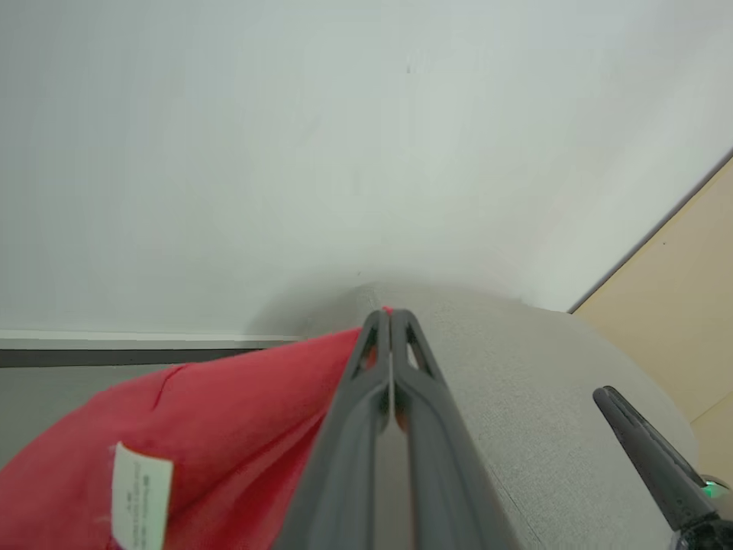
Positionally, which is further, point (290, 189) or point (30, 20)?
point (290, 189)

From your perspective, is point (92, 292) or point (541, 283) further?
point (541, 283)

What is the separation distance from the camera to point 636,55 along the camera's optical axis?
70.7 centimetres

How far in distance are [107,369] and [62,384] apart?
2.50 inches

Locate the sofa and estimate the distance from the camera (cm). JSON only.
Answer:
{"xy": [502, 396], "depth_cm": 47.8}

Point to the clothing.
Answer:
[212, 428]

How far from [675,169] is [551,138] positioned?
746mm

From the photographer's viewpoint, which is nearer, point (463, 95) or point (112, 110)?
point (112, 110)

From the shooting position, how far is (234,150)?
0.478 metres

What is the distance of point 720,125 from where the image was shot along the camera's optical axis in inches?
43.60

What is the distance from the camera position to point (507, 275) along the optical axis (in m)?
1.083

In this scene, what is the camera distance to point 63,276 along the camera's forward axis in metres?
0.476

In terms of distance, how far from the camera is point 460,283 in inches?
38.53

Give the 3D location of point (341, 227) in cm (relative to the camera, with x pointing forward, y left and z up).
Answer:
(65.0, 4.3, 8.2)

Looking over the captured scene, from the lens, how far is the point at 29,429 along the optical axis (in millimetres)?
471

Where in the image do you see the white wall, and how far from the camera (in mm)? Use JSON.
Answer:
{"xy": [274, 153], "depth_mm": 505}

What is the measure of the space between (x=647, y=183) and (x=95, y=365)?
4.904ft

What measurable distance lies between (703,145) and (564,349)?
1.013 m

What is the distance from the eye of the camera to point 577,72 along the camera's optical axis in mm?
667

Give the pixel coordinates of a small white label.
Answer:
[141, 496]

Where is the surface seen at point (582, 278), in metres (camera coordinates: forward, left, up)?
(1.423, -0.851, -0.013)
